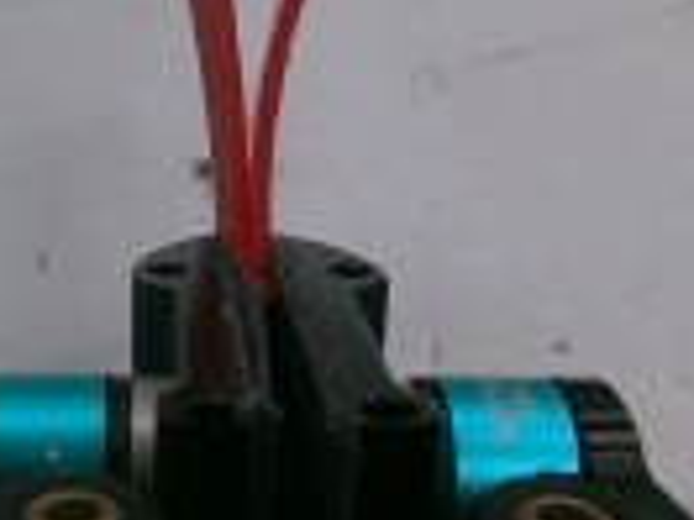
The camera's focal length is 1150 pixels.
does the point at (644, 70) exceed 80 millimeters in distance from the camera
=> yes
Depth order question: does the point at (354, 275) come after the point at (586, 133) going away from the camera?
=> no
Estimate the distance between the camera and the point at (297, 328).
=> roughly 95 millimeters
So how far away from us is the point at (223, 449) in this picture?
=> roughly 80 millimeters
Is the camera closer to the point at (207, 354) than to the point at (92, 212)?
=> yes
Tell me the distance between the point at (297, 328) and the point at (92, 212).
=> roughly 61 millimeters
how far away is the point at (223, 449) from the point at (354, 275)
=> roughly 33 millimeters
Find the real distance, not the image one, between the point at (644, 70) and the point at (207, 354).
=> roughly 121 millimeters
